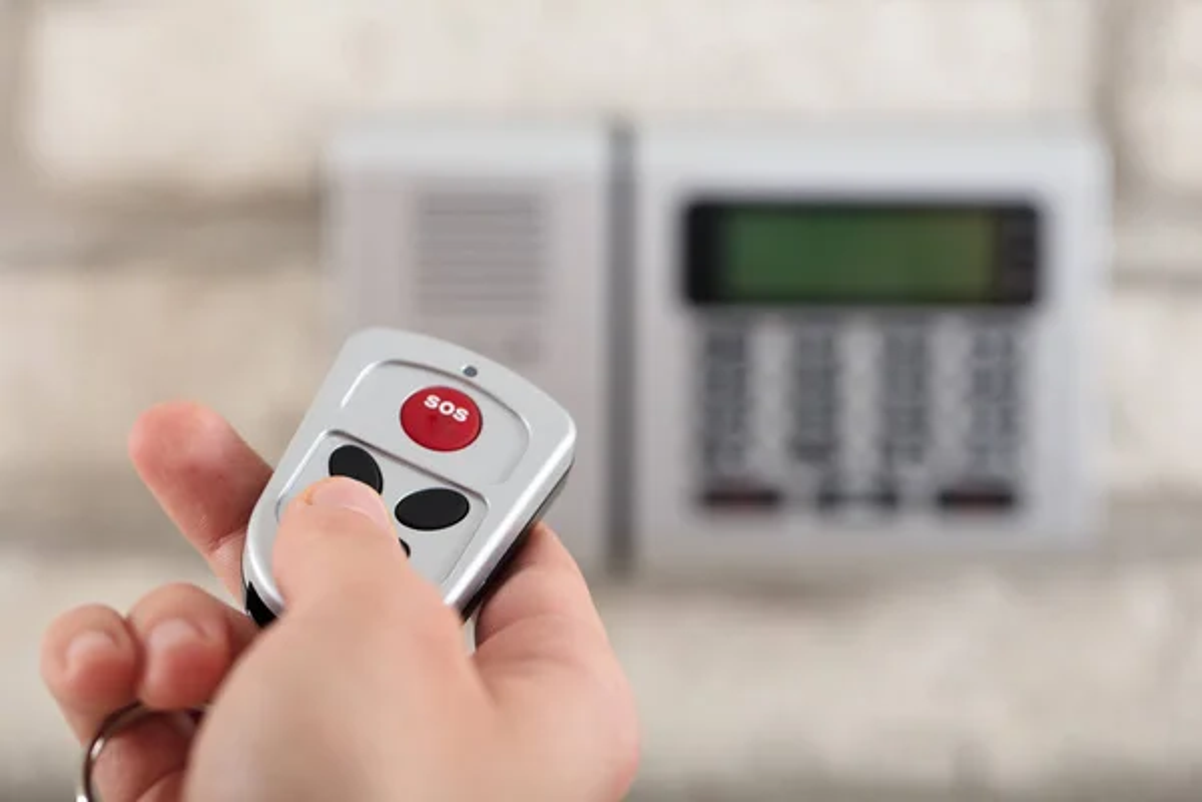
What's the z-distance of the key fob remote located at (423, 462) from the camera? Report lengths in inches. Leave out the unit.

11.1

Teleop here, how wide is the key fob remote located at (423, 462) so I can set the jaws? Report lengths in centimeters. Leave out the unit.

3.9

